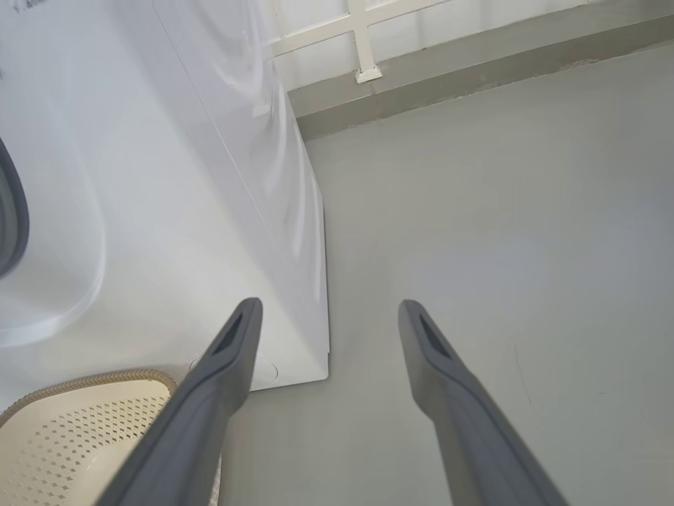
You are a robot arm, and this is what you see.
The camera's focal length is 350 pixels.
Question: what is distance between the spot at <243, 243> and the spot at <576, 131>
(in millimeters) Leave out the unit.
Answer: 685

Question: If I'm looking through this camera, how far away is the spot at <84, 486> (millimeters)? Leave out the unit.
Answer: 435

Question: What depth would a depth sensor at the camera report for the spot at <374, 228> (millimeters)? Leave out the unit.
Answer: 613

